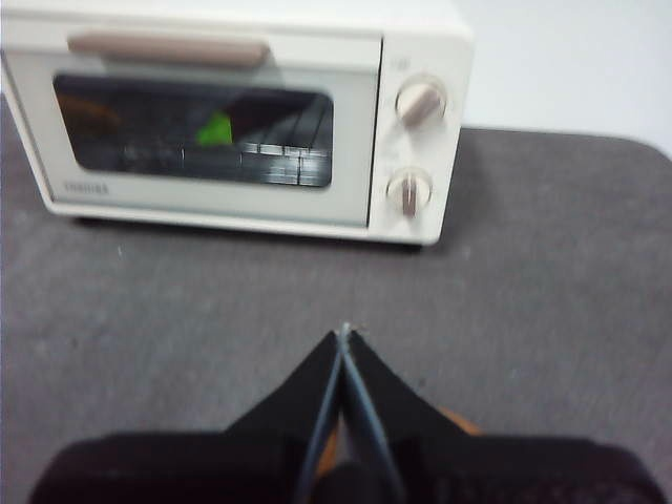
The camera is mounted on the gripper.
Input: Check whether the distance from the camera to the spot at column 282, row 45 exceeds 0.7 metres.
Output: No
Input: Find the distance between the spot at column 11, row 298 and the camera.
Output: Somewhere near 37.3 centimetres.
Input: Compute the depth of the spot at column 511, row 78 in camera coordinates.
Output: It's roughly 70.1 centimetres from the lens.
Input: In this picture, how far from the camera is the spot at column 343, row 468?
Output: About 18.5 centimetres from the camera.
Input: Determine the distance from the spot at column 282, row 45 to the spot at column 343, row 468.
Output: 28.1 centimetres or so.
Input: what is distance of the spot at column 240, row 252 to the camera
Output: The spot at column 240, row 252 sits about 44.1 centimetres away.
